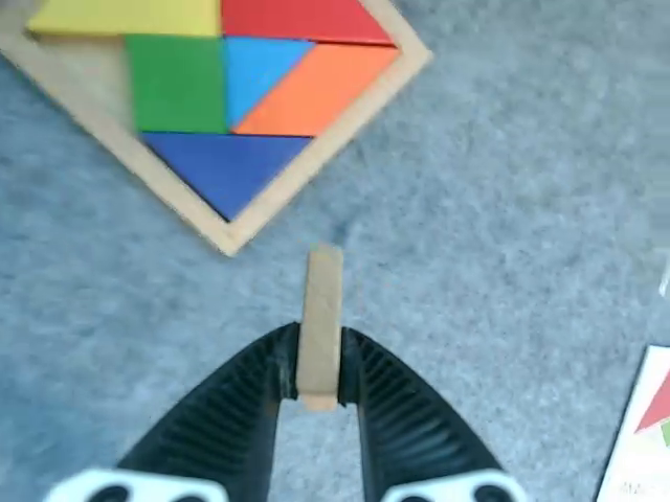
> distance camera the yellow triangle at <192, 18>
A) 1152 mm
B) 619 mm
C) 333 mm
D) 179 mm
D
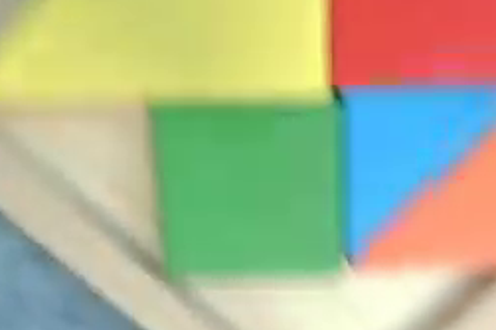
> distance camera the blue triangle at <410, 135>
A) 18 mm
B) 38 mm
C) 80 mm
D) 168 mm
D
